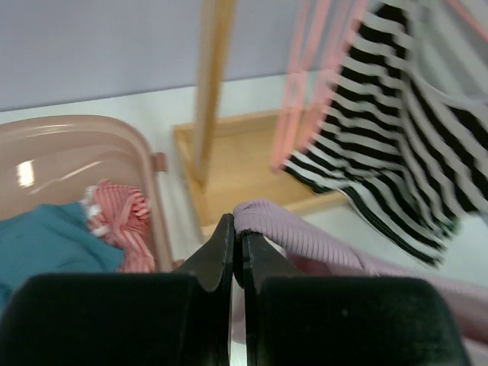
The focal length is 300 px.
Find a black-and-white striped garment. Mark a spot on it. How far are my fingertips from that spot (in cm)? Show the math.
Where the fingertips would meet: at (241, 224), depth ≈ 14.9 cm
Black-and-white striped garment: at (400, 144), depth ≈ 54.6 cm
Forward = object depth - fingertip depth = 54.6 - 14.9 = 39.7 cm
Right of the fingertips ≈ 29.0 cm
Down from the fingertips ≈ -9.6 cm
Distance = sqrt(forward^2 + right^2 + down^2) = sqrt(39.7^2 + 29.0^2 + (-9.6)^2) = 50.1 cm
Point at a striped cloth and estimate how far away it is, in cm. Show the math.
Location: (116, 207)
Opposite edges: (94, 234), (148, 220)
Span in pixels = sqrt((148 - 94)^2 + (234 - 220)^2) = 56 px
Physical span ≈ 8.1 cm
Depth = focal length * physical span / span in pixels = 300 * 8.1 / 56 = 43.4 cm
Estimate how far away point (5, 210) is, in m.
0.485
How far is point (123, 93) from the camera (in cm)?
66.6
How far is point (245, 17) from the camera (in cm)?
60.8
